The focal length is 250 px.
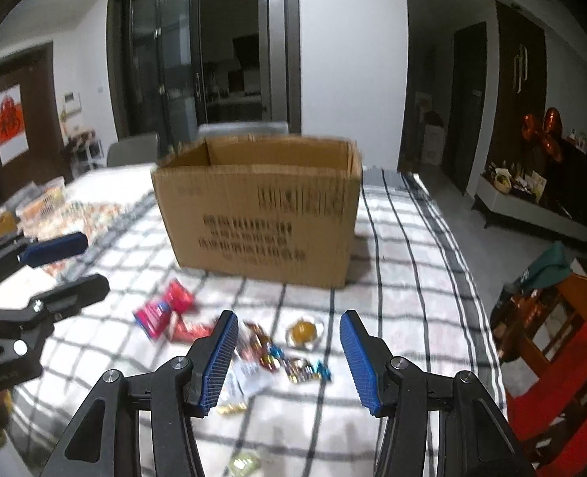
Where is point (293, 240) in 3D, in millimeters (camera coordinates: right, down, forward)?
(0, 2, 261)

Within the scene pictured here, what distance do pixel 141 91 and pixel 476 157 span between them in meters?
3.205

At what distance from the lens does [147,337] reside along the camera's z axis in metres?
0.235

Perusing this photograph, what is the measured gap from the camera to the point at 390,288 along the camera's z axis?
0.985ft

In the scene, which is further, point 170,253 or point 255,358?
point 170,253

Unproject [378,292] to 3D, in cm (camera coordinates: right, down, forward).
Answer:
(10.9, 6.8, 29.5)

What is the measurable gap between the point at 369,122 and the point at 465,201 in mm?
1702

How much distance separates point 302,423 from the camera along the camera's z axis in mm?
169

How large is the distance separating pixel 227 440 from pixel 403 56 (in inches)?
61.81

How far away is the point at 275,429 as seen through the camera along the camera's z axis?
16.4cm

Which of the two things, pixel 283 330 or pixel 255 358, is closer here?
pixel 255 358

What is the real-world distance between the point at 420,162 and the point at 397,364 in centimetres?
368.2

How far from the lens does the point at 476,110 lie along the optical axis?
184.4 cm

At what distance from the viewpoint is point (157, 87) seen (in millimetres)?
1404

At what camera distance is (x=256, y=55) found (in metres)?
2.856

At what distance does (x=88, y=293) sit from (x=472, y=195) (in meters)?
2.837

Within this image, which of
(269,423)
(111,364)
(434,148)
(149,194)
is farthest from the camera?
(434,148)

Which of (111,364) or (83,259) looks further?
(83,259)

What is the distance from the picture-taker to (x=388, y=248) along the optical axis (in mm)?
368

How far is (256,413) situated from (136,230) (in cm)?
41.5

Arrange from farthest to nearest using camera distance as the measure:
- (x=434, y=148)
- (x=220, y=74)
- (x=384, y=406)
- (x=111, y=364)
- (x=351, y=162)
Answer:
(x=220, y=74) → (x=434, y=148) → (x=351, y=162) → (x=111, y=364) → (x=384, y=406)

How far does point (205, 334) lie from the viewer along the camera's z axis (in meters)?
0.228

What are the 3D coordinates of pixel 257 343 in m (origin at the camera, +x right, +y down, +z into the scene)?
(-0.036, 0.103, 0.224)
